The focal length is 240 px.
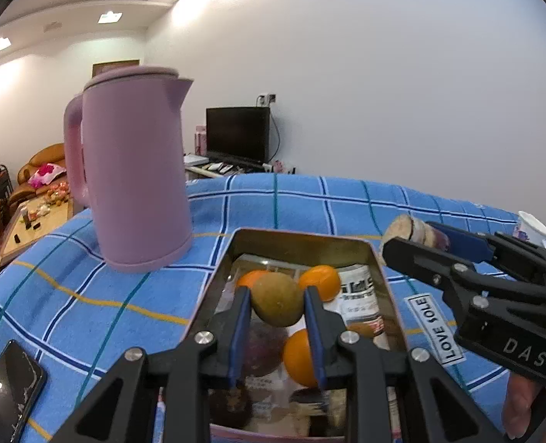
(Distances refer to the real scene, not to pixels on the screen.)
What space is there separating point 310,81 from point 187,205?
4.962 ft

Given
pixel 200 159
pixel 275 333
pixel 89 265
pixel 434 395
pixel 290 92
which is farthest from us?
pixel 200 159

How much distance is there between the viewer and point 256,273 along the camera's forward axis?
194mm

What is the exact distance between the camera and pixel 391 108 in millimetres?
1140

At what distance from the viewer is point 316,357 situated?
0.07m

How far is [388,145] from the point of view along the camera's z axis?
1232 mm

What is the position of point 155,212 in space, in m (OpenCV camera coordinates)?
(-0.128, -0.011, 0.234)

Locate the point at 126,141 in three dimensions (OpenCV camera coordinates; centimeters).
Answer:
(-14.3, -8.0, 18.9)

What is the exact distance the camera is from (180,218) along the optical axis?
27.0 centimetres

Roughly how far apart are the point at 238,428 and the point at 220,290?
127 mm

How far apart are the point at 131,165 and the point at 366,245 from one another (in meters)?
0.26

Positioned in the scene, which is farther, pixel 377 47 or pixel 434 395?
pixel 377 47

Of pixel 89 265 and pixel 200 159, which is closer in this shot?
pixel 89 265

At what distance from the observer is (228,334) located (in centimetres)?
7.8

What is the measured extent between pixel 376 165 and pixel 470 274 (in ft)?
4.64

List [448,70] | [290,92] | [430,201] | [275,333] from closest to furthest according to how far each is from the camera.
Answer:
[275,333] → [430,201] → [448,70] → [290,92]

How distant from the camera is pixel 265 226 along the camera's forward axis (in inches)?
13.22

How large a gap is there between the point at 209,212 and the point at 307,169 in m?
1.40

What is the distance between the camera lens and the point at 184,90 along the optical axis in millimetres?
219

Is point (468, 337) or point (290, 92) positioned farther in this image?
point (290, 92)

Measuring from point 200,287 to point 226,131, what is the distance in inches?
74.78

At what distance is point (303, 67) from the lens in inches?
55.02

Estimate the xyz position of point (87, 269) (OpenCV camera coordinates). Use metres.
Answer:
(-0.233, 0.057, 0.223)
